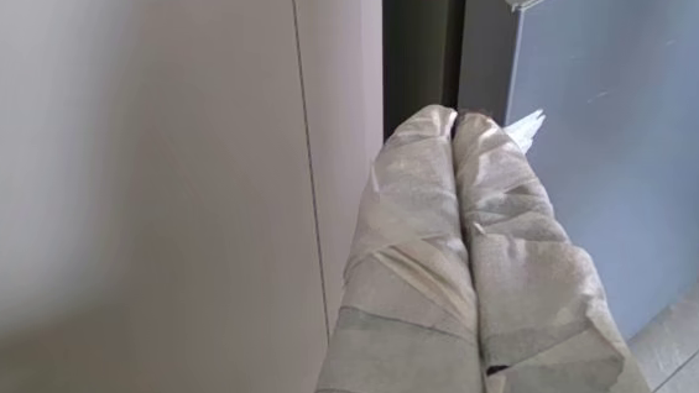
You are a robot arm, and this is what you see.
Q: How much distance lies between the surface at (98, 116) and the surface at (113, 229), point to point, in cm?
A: approx 8.7 centimetres
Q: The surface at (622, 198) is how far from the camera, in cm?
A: It's roughly 77.8 centimetres from the lens.
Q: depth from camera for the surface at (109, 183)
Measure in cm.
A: Approximately 47.3 centimetres.
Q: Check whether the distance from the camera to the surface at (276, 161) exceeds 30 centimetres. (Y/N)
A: Y.
